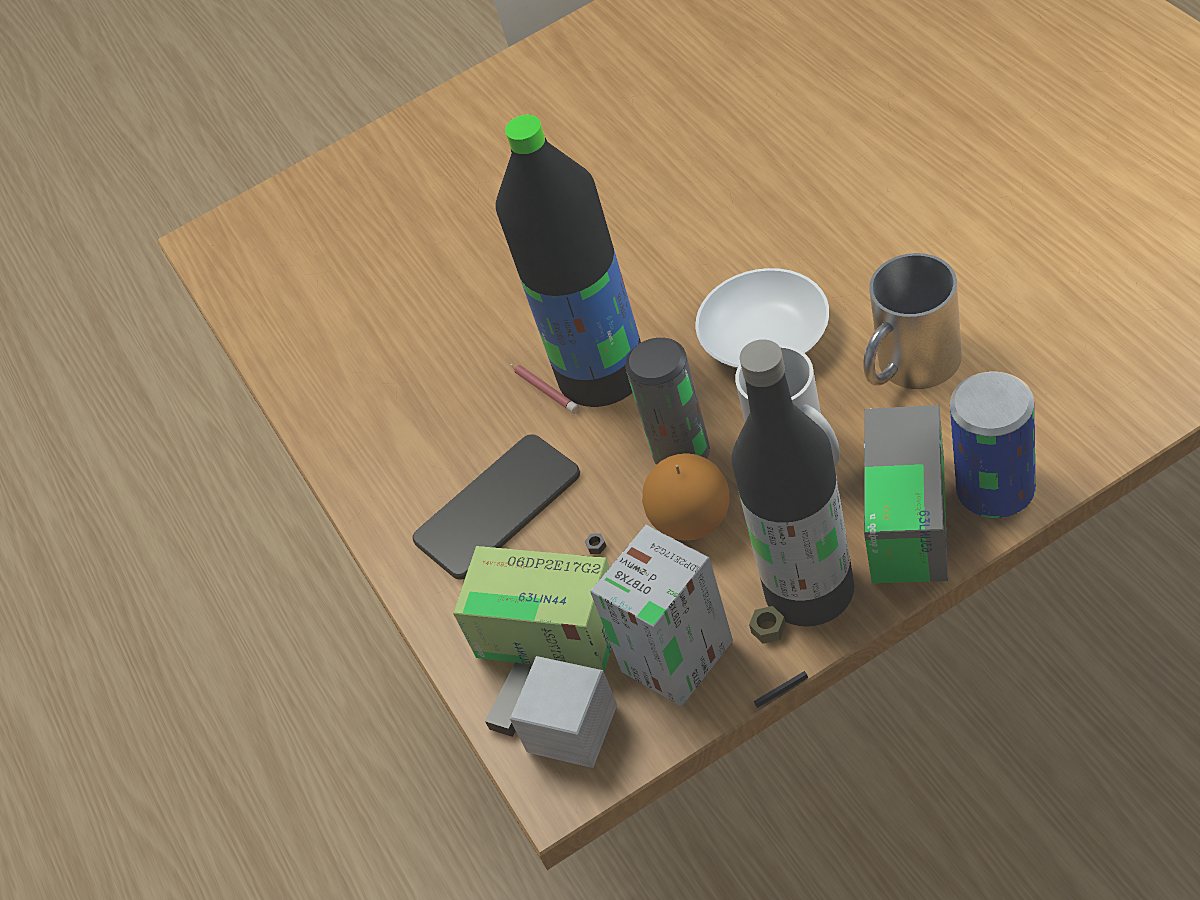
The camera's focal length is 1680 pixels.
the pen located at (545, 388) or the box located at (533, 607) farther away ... the pen
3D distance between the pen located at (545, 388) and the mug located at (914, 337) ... 36 centimeters
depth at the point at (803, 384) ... 147 centimeters
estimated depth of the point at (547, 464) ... 155 centimeters
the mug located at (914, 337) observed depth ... 147 centimeters
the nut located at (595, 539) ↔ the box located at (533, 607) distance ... 14 centimeters
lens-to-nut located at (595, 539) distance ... 149 centimeters
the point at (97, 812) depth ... 251 centimeters
